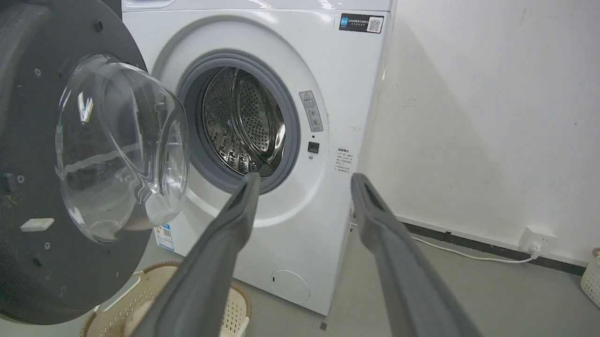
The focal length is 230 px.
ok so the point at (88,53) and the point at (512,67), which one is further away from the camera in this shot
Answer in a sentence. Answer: Of the point at (88,53) and the point at (512,67), the one sitting further away is the point at (512,67).
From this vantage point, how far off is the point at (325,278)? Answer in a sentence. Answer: The distance between the camera and the point at (325,278) comes out to 0.568 m.
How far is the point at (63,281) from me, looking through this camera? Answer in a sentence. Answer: From where the picture was taken, the point at (63,281) is about 0.257 m away.
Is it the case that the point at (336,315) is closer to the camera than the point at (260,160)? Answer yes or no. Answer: Yes
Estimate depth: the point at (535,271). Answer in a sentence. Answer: In camera coordinates, the point at (535,271) has a depth of 0.841 m.
